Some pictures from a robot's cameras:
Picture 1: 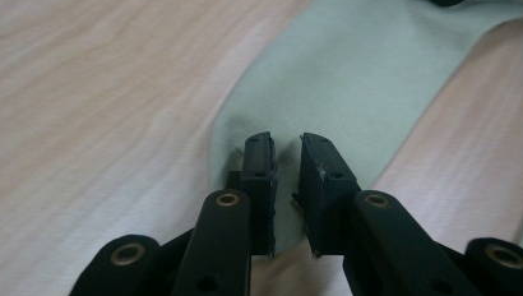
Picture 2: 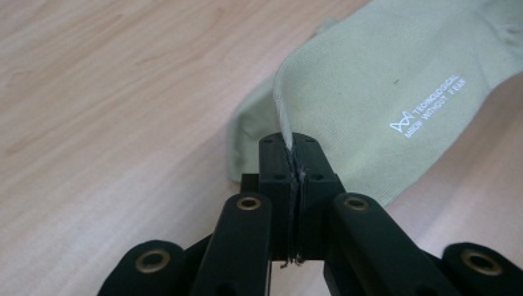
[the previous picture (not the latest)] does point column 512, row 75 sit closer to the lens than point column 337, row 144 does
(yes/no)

No.

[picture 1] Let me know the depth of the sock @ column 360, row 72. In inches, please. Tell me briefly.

Around 4.4 in.

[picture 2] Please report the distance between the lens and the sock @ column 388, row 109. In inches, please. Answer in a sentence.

The depth is 4.8 in.

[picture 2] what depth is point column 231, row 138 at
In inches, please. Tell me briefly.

Roughly 8.7 in.

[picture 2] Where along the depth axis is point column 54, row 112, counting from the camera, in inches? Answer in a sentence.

It's about 9.0 in away.

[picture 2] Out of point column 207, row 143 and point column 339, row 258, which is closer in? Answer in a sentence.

Point column 339, row 258 is in front.

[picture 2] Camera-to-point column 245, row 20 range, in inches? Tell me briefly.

Roughly 10.9 in from the viewpoint.

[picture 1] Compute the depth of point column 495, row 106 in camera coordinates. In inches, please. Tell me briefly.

Roughly 4.9 in from the viewpoint.

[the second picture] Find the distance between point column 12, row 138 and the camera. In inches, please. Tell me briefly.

About 8.6 in.

